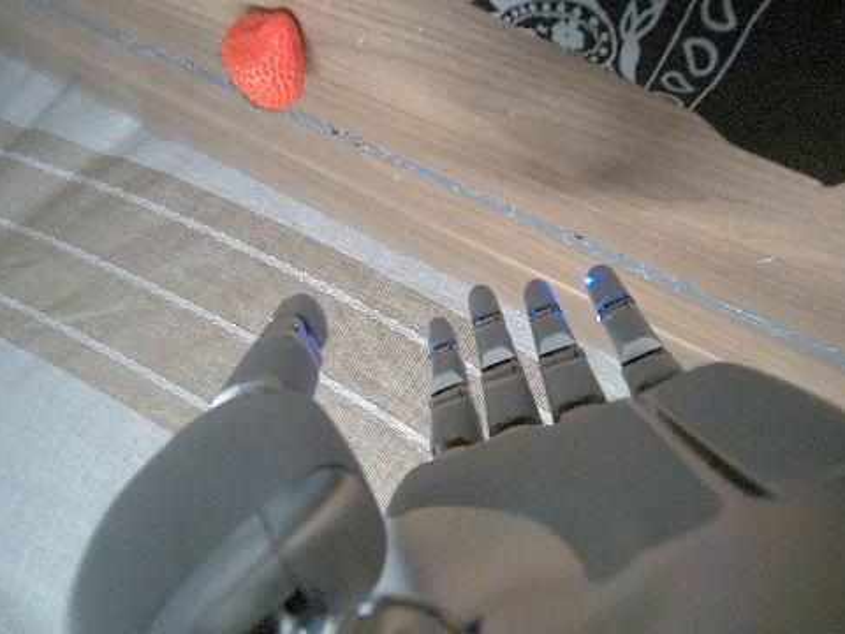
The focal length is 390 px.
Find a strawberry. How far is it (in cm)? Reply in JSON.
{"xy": [263, 58], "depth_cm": 21.5}
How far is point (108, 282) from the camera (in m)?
0.639
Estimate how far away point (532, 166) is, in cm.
22.4
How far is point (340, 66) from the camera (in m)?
0.227
